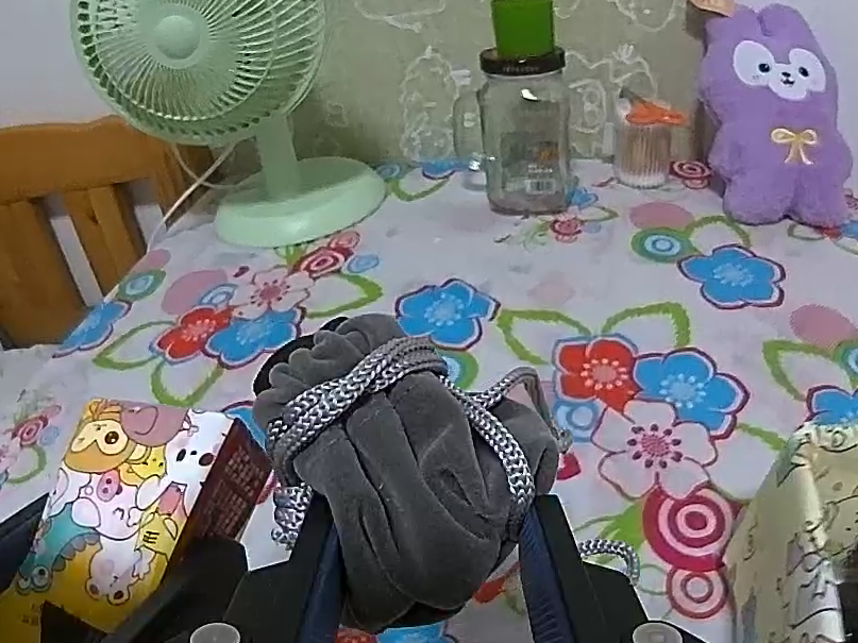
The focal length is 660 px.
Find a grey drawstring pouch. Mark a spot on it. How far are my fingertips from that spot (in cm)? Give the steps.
Where the fingertips would meet: pixel (438, 531), depth ≈ 12.9 cm
Grey drawstring pouch: pixel (413, 478), depth ≈ 11.0 cm
Ahead = object depth - fingertip depth = 11.0 - 12.9 = -1.9 cm
Right of the fingertips ≈ -0.5 cm
Down from the fingertips ≈ -1.5 cm
Distance = √(ahead² + right² + down²) = √((-1.9)² + (-0.5)² + (-1.5)²) = 2.5 cm
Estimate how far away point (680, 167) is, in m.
0.618
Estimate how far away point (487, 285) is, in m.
0.480
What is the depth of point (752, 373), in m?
0.370
